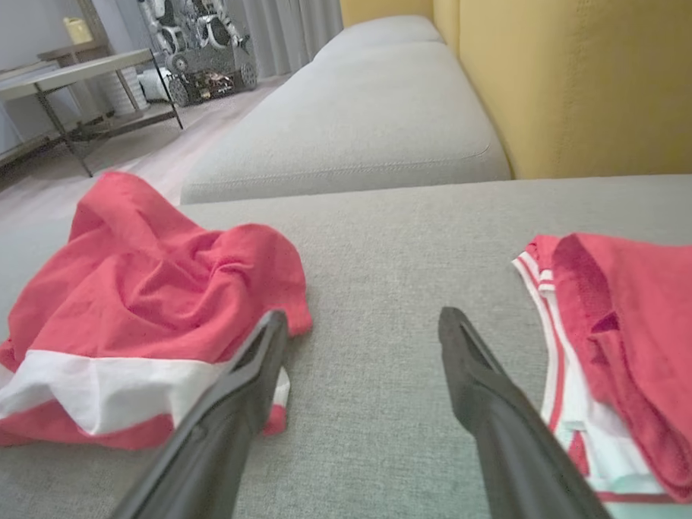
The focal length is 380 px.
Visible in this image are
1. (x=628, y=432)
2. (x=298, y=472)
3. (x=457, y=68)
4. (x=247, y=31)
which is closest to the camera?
(x=628, y=432)

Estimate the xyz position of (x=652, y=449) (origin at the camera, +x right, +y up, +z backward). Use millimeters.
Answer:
(109, -68, -122)

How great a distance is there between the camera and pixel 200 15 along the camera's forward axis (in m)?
3.015

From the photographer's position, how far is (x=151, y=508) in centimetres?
5.4

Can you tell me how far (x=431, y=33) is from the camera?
1641 mm

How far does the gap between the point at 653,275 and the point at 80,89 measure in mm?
3629

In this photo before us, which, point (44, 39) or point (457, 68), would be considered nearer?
point (457, 68)

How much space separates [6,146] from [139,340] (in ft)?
8.737

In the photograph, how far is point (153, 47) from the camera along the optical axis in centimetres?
341.5

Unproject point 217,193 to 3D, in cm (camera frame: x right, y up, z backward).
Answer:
(-21.0, 10.7, -63.2)

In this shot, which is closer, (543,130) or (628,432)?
(628,432)

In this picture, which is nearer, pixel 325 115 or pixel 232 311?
pixel 232 311

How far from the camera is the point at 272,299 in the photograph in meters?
0.228

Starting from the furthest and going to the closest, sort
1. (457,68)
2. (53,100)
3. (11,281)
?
1. (53,100)
2. (457,68)
3. (11,281)

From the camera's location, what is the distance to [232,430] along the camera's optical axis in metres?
0.071

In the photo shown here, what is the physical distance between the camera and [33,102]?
7.394ft

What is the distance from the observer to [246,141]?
692mm

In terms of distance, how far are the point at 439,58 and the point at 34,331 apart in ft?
3.818

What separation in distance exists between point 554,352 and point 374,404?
3.82 inches

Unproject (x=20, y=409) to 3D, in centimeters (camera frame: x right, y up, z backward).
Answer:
(-16.5, -7.6, -18.3)

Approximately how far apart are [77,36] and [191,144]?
1.402 meters

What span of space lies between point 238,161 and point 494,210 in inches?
18.25

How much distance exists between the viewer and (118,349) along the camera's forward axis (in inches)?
7.20
